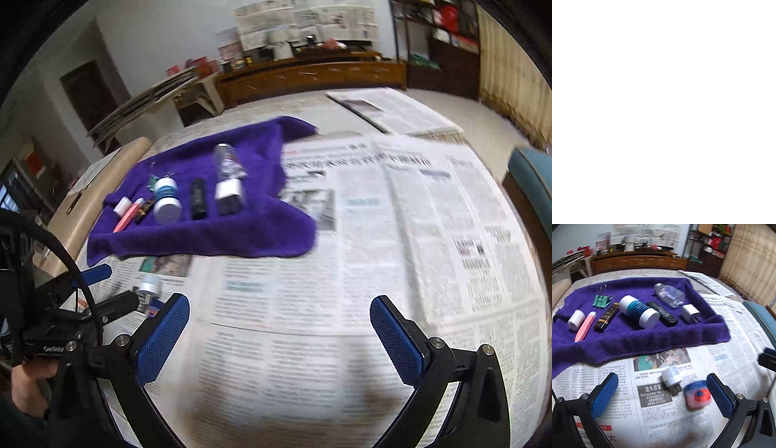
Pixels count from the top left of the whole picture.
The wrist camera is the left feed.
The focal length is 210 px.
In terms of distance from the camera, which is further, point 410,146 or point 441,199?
point 410,146

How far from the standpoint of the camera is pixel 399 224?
0.184 meters

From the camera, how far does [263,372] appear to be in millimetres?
138

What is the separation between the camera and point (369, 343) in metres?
0.133

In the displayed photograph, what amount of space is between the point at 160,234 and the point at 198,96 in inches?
84.80

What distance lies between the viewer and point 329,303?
16.1 cm

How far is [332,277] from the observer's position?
0.567ft

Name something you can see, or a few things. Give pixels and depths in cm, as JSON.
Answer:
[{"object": "towel", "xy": [224, 238], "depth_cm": 19.7}]

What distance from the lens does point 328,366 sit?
0.430 feet

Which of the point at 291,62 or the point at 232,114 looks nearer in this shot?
the point at 232,114

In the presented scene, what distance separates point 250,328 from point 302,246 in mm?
85

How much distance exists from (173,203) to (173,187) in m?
0.046

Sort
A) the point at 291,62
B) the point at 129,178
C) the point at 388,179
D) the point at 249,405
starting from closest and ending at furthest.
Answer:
the point at 249,405, the point at 388,179, the point at 129,178, the point at 291,62

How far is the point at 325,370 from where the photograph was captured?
129 millimetres

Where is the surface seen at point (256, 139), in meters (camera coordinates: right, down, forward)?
(-0.037, -0.153, 0.315)

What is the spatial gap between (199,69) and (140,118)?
0.993m

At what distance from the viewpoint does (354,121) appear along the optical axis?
32.4cm

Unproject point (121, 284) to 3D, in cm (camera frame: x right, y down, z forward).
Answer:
(-21.9, 6.7, 22.6)
